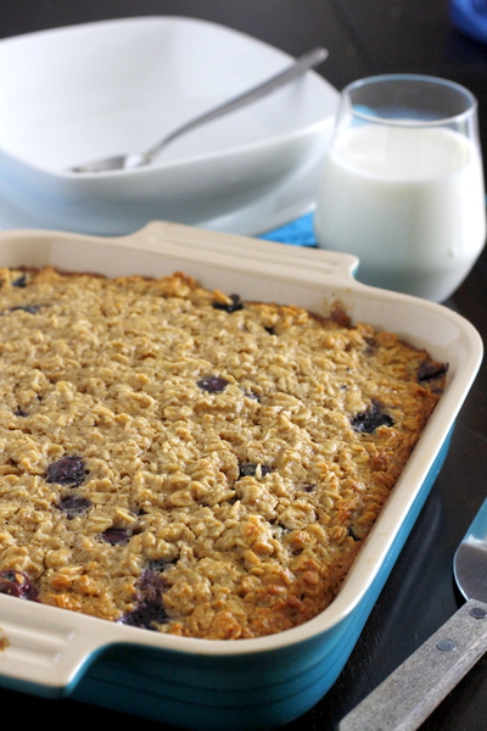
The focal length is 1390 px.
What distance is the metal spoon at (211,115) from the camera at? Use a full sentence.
The camera sees the metal spoon at (211,115) at a depth of 31.5 inches.

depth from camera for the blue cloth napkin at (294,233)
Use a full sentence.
From the viewpoint of this photo, the blue cloth napkin at (294,233) is 30.3 inches away.

